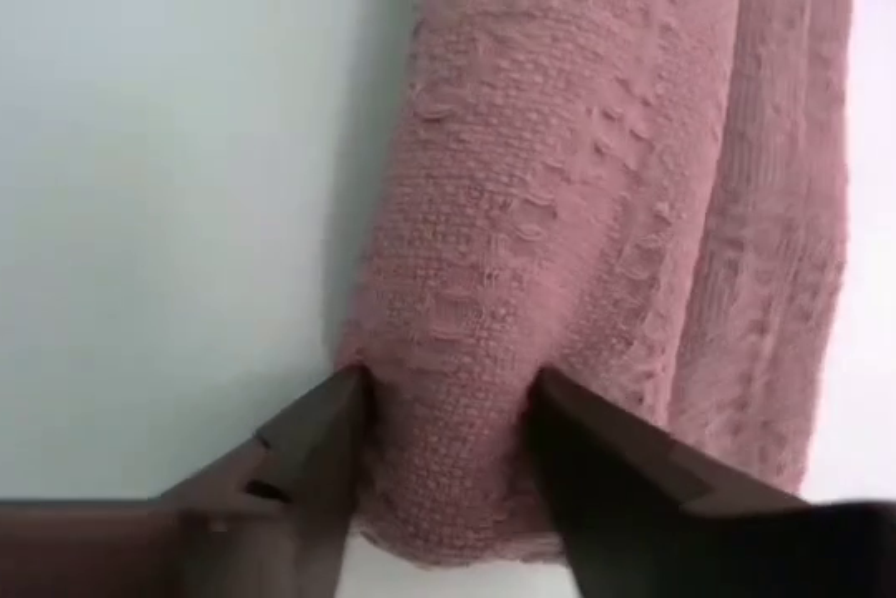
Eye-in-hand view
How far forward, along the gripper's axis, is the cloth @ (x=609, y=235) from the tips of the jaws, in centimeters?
Roughly 1.0 centimeters ahead of the tips.

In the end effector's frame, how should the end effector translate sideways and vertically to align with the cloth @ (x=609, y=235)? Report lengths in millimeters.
Shift 34 millimeters to the right and 30 millimeters up.

